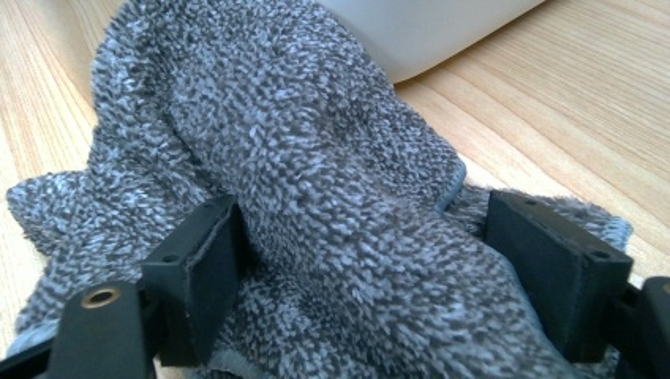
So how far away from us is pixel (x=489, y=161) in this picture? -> 4.8 inches.
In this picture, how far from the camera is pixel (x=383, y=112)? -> 3.6 inches.
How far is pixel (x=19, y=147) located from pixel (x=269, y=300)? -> 5.7 inches.
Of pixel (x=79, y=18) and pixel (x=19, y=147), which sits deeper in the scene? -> Pixel (x=79, y=18).
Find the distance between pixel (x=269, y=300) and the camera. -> 2.9 inches.
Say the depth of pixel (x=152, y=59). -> 3.5 inches.
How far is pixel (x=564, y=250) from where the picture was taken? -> 2.5 inches.
